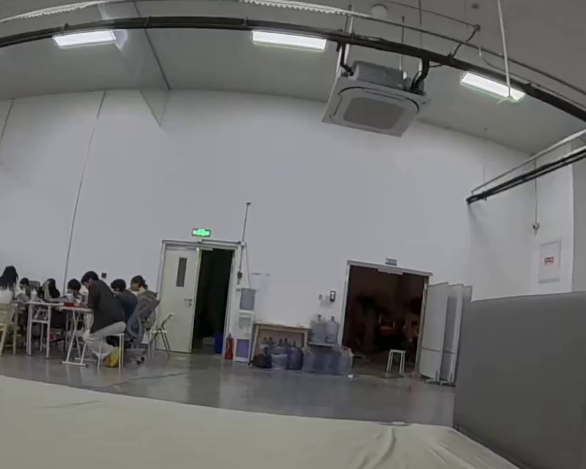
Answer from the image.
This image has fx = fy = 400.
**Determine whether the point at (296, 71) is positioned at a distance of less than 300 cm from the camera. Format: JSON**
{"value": false}

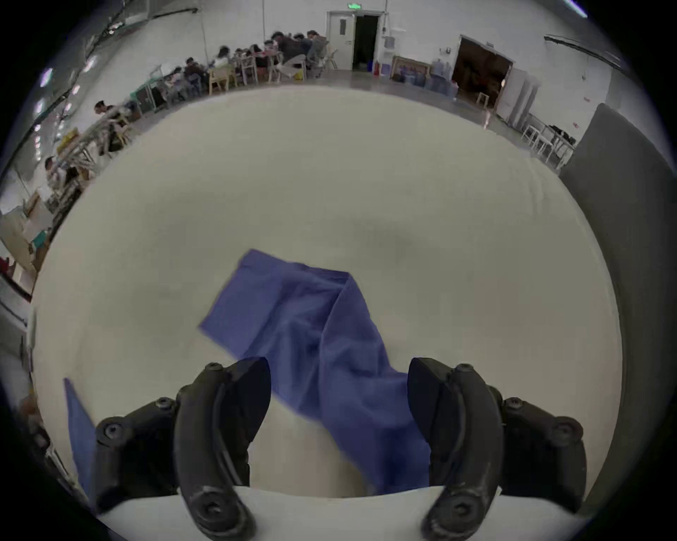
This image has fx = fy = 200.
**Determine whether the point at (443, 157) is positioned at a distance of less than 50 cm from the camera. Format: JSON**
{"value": true}

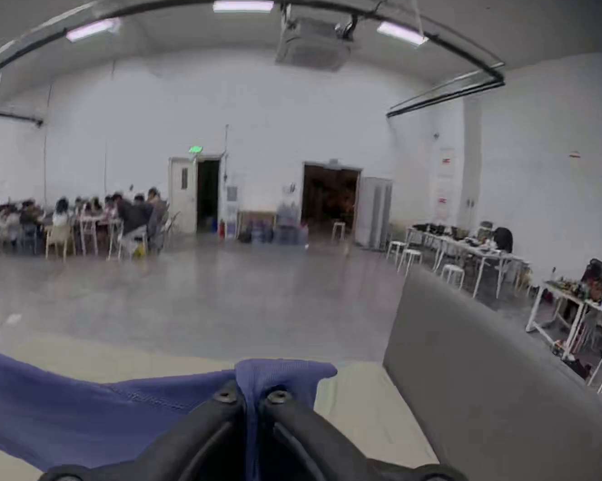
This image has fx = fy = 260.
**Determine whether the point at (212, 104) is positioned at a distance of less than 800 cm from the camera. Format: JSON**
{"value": true}

